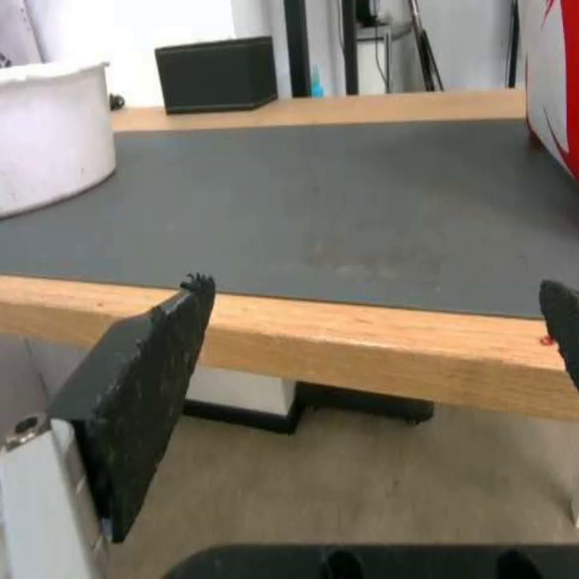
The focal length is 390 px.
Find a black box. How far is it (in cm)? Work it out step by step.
Pixel: (229, 75)
Opposite edges: (161, 83), (274, 70)
Size in pixels = √((274 − 161)² + (83 − 70)²) = 114 px
Actual size ≈ 22.4 cm
Distance from the camera = focal length × actual size ÷ size in pixels = 390 × 22.4 ÷ 114 = 76.6 cm
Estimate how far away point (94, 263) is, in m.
0.315
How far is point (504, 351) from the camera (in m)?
0.195
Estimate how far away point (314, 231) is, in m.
0.317
